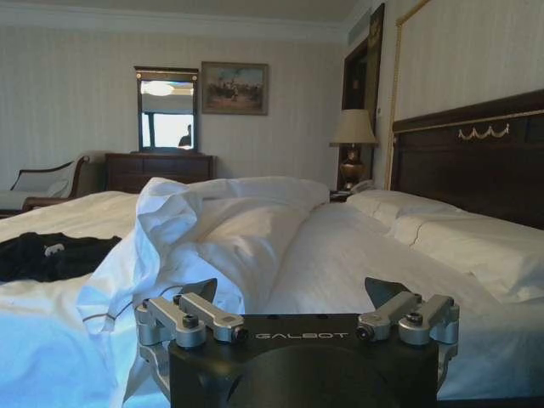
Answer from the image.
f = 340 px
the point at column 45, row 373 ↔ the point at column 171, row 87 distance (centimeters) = 387
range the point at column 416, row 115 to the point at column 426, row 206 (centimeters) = 90
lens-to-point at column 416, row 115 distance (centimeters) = 233
